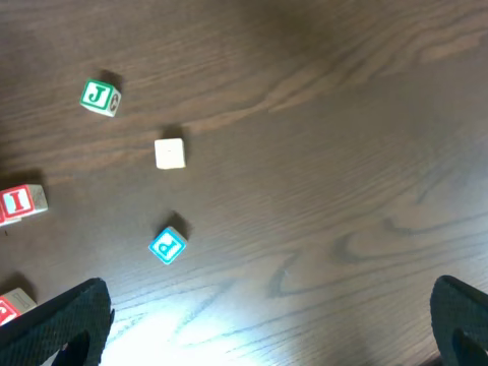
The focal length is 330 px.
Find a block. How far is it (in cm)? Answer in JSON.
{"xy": [100, 97], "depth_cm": 36.3}
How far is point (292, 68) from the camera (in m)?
0.428
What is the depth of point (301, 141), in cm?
42.6
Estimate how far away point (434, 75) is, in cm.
45.8
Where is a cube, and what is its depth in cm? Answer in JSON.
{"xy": [14, 303], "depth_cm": 34.6}
